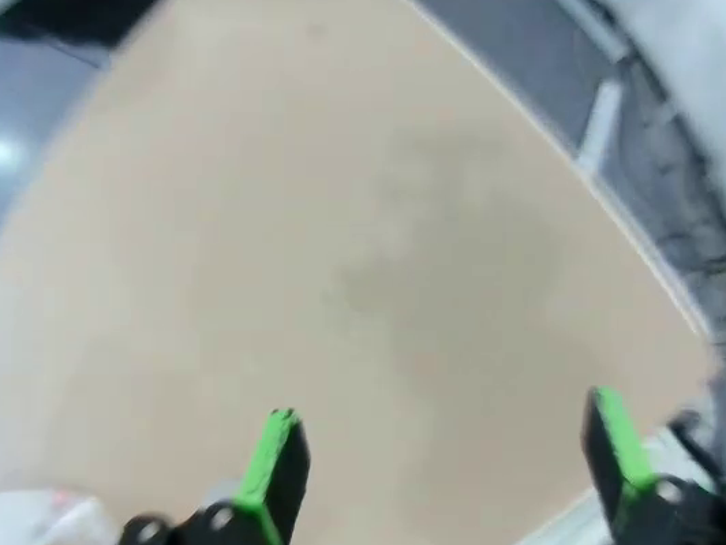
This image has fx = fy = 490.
Of the spot at pixel (399, 221) and the spot at pixel (98, 63), the more remote from the camera is the spot at pixel (98, 63).
Going straight from the spot at pixel (577, 428) to the spot at pixel (535, 310) covers 4.6 inches.
From where the picture was taken, the spot at pixel (535, 310) is about 15.3 inches away.
